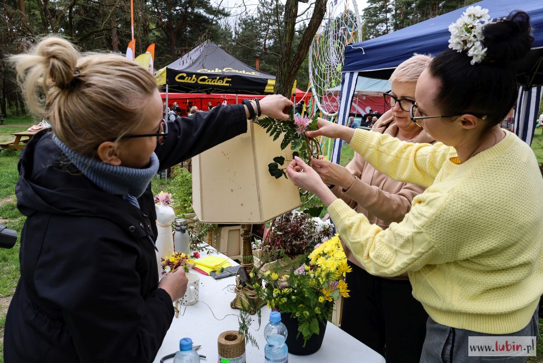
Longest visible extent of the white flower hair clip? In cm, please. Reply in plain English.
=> From one end to the other, the white flower hair clip is roughly 12.3 centimetres.
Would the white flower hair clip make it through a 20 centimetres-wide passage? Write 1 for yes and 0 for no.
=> 1
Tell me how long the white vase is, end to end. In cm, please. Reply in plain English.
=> Measured end to end, the white vase is approximately 26.2 centimetres.
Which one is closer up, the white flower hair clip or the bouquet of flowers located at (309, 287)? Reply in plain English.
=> The white flower hair clip and the bouquet of flowers located at (309, 287) differ in depth, and the closer of them is the white flower hair clip.
